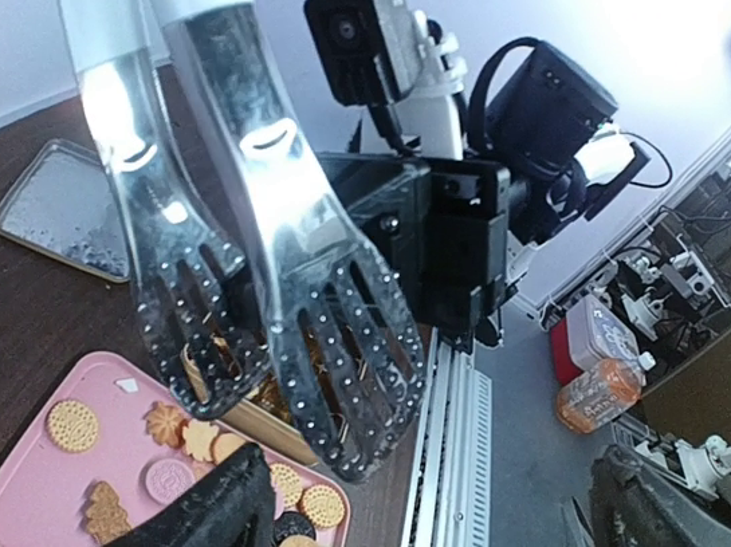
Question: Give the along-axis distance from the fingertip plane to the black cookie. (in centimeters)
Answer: approx. 14.9cm

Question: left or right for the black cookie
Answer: left

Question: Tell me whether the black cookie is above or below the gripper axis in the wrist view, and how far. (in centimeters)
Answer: down 30.2cm

